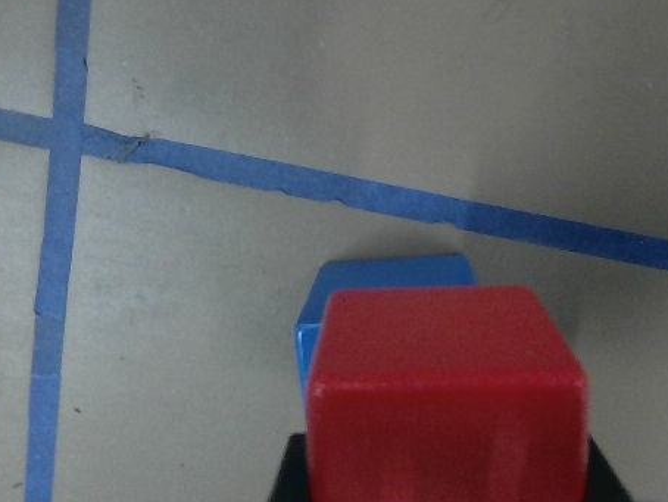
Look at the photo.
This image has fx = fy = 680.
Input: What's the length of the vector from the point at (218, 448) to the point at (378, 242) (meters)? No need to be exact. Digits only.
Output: 0.09
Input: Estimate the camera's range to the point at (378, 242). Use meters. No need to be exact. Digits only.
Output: 0.22
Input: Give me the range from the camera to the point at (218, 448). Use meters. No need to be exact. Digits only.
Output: 0.25
